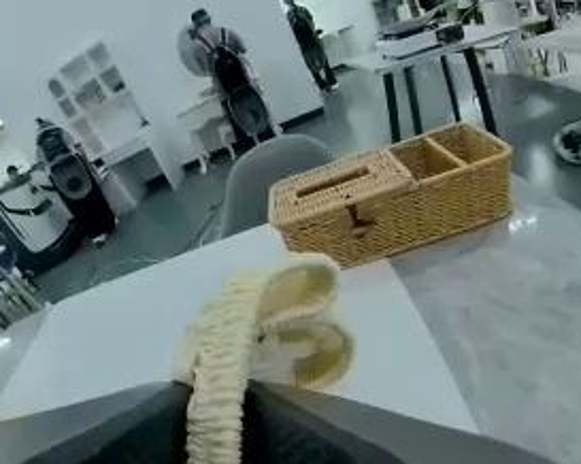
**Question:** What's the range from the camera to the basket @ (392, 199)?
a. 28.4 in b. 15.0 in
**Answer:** b. 15.0 in

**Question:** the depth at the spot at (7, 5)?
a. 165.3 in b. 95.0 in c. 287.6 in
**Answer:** b. 95.0 in

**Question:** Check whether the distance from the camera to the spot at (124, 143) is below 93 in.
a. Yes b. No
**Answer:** b. No

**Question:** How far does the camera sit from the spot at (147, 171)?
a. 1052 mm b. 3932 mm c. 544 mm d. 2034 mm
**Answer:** b. 3932 mm

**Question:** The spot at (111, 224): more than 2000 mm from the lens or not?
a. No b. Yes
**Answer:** b. Yes

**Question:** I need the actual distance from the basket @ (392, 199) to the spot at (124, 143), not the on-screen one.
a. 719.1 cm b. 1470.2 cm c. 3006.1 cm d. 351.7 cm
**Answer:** d. 351.7 cm

